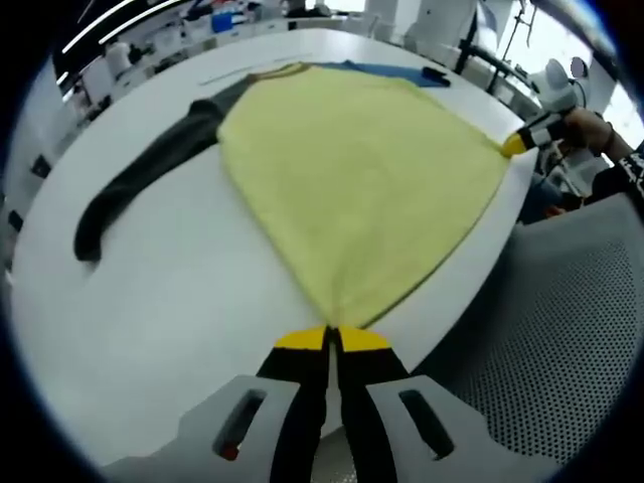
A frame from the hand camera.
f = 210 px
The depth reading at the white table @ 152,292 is 12 cm.
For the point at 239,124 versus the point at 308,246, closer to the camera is the point at 308,246.
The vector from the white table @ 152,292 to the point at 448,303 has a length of 23 cm.
